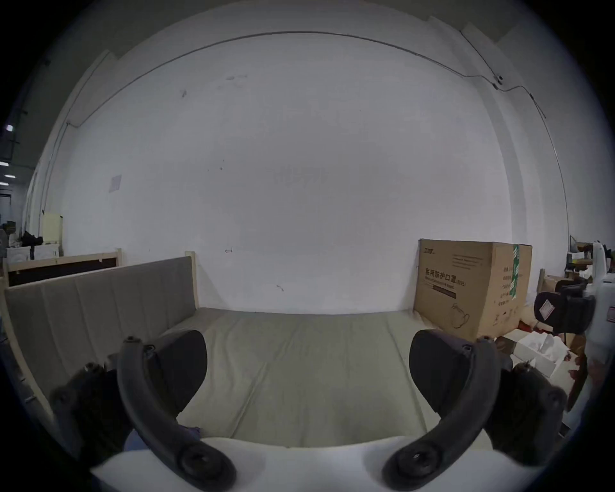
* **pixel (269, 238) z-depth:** 107.8 cm
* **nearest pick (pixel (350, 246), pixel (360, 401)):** pixel (360, 401)
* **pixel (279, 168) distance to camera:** 105.8 cm
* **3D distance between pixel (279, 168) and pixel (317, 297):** 83.5 cm
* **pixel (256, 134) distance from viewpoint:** 103.8 cm
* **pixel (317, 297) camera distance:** 110.1 cm
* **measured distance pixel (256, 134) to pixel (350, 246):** 97.0 cm
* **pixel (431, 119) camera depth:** 103.3 cm
